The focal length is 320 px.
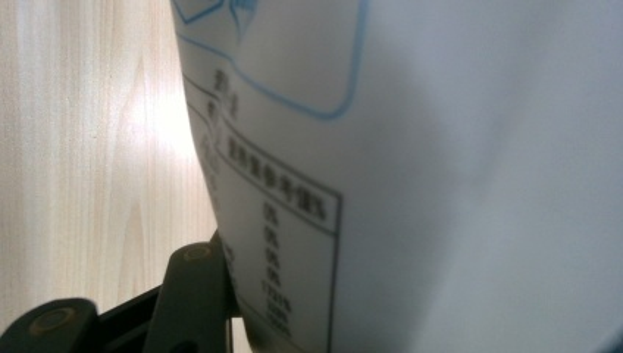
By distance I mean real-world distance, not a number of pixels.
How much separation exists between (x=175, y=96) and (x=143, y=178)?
67 millimetres

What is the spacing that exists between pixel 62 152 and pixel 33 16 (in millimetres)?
54

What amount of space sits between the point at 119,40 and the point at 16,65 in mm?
61

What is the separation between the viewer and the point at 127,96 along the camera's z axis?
17.9 cm

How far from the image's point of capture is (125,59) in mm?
177

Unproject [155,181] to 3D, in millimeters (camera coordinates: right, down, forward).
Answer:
(-101, 3, 207)

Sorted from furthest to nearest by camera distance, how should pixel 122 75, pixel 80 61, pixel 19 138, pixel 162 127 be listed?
pixel 162 127, pixel 122 75, pixel 80 61, pixel 19 138

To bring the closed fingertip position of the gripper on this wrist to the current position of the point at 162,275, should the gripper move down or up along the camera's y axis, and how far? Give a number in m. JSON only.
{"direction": "down", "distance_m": 0.061}

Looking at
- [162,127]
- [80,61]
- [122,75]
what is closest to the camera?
[80,61]

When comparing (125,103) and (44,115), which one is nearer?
(44,115)

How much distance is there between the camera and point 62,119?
13.9cm

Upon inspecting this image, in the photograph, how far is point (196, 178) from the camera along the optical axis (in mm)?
260

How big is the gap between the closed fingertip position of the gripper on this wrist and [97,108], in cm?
13.1

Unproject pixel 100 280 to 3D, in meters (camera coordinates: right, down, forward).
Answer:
(-0.108, 0.053, 0.163)

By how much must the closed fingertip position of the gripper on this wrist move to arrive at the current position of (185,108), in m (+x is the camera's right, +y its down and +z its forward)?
(-0.103, -0.058, 0.128)

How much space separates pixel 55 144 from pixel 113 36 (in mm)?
69

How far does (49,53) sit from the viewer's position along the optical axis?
5.25 inches

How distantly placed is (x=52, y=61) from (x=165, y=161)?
0.301 ft

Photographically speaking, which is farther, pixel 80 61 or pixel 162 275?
pixel 162 275

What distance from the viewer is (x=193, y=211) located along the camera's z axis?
256 mm

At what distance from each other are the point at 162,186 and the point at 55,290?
0.09m

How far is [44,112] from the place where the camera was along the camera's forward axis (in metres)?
0.13

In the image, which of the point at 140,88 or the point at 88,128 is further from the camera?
the point at 140,88

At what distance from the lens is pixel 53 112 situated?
13.5 centimetres

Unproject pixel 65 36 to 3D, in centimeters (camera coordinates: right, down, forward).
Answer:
(-10.9, -6.2, 14.0)

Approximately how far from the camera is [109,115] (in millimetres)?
166
